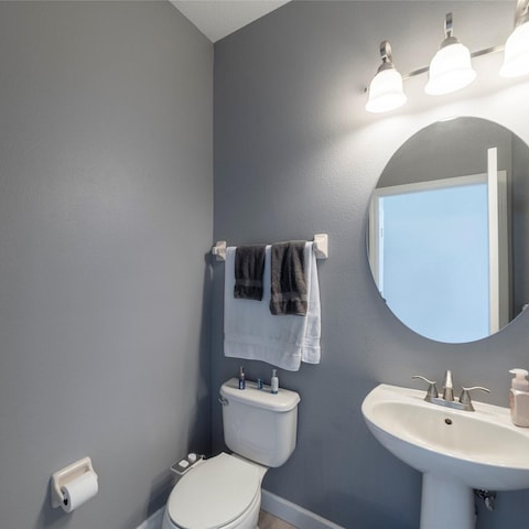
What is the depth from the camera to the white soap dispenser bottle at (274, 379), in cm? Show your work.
Edge pixels: (274, 368), (274, 393)
True span across the view ≈ 12.5 cm
Span in pixels = 393 − 368 = 25 px
Focal length ≈ 290 px
Depth = focal length × true span / span in pixels = 290 × 12.5 / 25 = 145.0 cm
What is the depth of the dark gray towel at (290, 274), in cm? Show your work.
Edge pixels: (288, 241), (288, 315)
True span across the view ≈ 35.6 cm
Span in pixels = 315 − 241 = 74 px
Depth = focal length × true span / span in pixels = 290 × 35.6 / 74 = 139.5 cm
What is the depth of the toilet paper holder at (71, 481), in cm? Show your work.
Edge pixels: (51, 501), (97, 476)
True span across the view ≈ 19.7 cm
Span in pixels = √((97 − 51)² + (501 − 476)²) = 52 px
Depth = focal length × true span / span in pixels = 290 × 19.7 / 52 = 109.9 cm
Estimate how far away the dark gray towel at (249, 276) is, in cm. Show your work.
Edge pixels: (250, 245), (249, 300)
True span across the view ≈ 28.5 cm
Span in pixels = √((250 − 249)² + (300 − 245)²) = 55 px
Depth = focal length × true span / span in pixels = 290 × 28.5 / 55 = 150.3 cm
